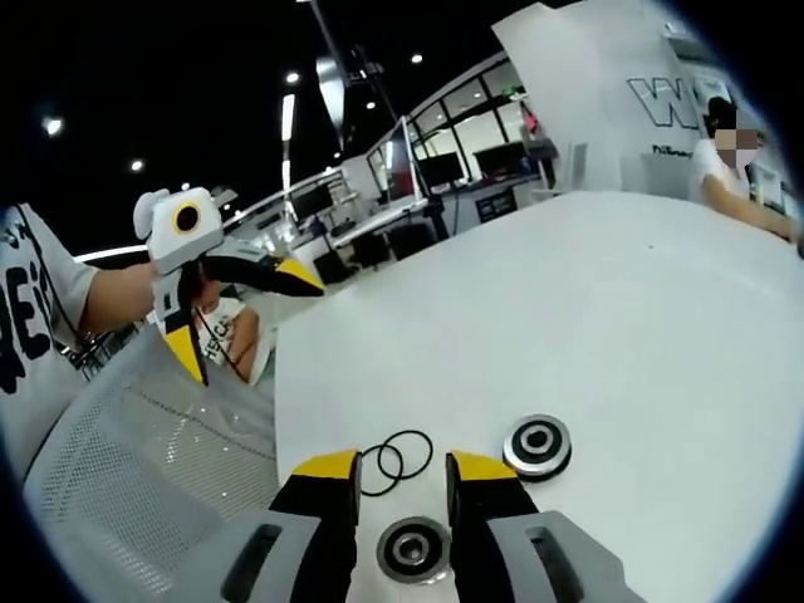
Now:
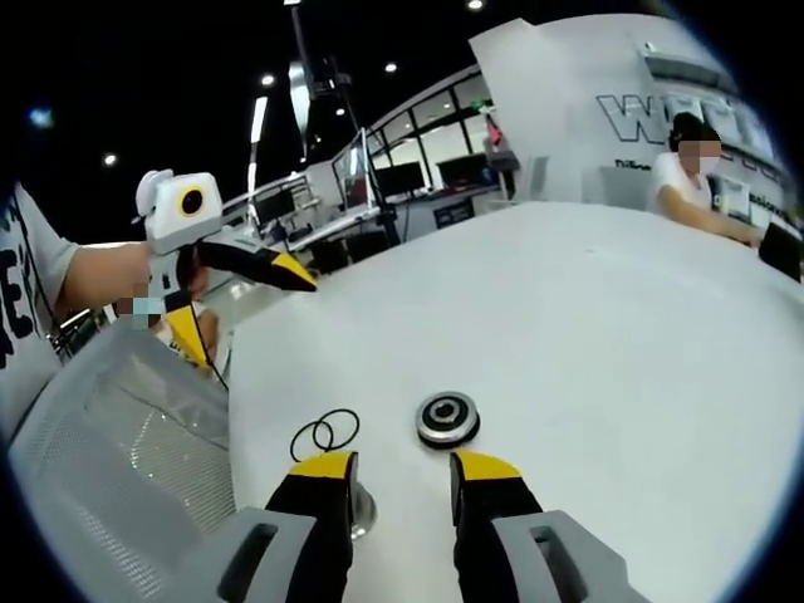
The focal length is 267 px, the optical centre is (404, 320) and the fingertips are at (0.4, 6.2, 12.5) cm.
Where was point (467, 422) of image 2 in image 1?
[560, 453]
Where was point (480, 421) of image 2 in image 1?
[571, 449]
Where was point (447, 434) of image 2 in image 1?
[539, 466]
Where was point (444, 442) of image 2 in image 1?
[533, 475]
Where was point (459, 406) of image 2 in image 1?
[552, 434]
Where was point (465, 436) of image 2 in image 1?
[555, 469]
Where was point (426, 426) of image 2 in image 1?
[516, 457]
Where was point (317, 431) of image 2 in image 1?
[382, 456]
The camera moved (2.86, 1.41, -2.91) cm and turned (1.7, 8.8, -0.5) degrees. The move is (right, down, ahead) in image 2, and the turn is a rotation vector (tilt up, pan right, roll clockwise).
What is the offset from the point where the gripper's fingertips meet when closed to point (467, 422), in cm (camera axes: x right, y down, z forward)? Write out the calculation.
Match in image 1: (560, 453)
Lens distortion: too large to triangulate
Depth ≈ 15.7 cm
Right of the camera ≈ 4.0 cm
Down from the camera ≈ 6.4 cm
Offset = (right, down, depth) − fingertips = (4.0, 6.4, 15.7) − (0.4, 6.2, 12.5) = (3.6, 0.2, 3.2) cm
Between the fingers? no
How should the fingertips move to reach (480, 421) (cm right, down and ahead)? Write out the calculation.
Match in image 1: (571, 449)
Lens distortion: too large to triangulate
Depth ≈ 16.5 cm
Right of the camera ≈ 5.1 cm
Down from the camera ≈ 6.7 cm
Offset = (right, down, depth) − fingertips = (5.1, 6.7, 16.5) − (0.4, 6.2, 12.5) = (4.7, 0.5, 4.0) cm
Between the fingers? no
